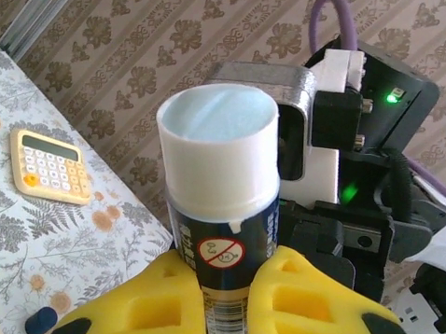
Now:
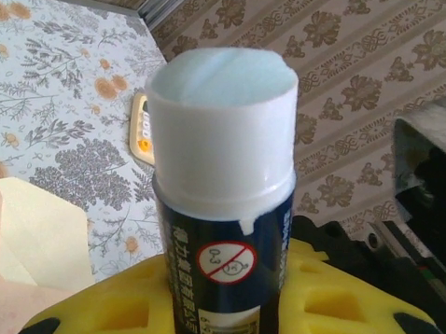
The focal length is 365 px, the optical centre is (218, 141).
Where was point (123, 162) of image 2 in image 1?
[11, 203]
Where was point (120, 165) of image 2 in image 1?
[8, 206]
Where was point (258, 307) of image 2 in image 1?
on the gripper
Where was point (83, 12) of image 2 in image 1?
out of view
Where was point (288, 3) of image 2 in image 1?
[151, 16]
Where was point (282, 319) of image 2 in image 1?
on the gripper
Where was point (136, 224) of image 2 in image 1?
[38, 261]
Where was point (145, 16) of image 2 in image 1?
[7, 48]
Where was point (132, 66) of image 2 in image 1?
[2, 103]
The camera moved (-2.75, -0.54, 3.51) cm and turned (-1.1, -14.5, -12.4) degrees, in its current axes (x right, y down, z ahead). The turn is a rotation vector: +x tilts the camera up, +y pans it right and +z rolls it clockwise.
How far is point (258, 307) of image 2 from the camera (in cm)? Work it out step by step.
Same point in image 1: it moves with the camera, so can't triangulate
Estimated depth ~ 6.8 cm
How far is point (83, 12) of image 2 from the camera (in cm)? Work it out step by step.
Same point in image 1: out of view, so can't triangulate
Estimated depth ~ 63.4 cm
